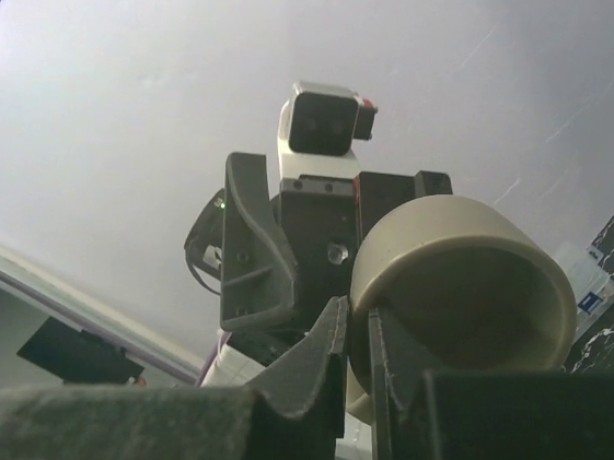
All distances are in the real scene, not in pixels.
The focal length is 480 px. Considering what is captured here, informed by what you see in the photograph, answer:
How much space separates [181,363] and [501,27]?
29.68 inches

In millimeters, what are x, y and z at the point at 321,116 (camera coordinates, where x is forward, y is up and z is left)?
(306, 73, -10)

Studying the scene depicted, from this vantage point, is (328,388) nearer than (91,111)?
Yes

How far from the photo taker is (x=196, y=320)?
0.853 metres

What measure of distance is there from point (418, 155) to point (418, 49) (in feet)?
0.532

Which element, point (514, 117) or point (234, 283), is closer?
point (234, 283)

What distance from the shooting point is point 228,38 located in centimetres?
74.9

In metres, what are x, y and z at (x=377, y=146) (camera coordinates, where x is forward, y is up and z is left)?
(0.763, 0.134, -0.114)

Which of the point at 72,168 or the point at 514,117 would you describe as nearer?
the point at 514,117

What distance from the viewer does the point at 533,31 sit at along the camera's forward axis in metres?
0.703

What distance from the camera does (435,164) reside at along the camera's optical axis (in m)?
0.760

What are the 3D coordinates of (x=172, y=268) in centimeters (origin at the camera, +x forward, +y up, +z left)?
(83.5, -6.5, 22.5)

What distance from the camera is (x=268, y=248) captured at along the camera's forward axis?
235 millimetres

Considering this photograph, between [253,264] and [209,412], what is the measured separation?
0.229 m

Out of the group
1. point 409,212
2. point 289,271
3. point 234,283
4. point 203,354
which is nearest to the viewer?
point 409,212

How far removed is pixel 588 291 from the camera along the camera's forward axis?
587mm

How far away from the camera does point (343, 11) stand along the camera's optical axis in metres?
0.724

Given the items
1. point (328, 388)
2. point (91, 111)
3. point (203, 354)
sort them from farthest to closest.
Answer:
point (203, 354) → point (91, 111) → point (328, 388)

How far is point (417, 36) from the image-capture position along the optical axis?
0.721m

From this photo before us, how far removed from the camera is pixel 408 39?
723 mm

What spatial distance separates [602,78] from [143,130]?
73.4cm

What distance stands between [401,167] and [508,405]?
2.485 ft

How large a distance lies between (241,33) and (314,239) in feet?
1.820
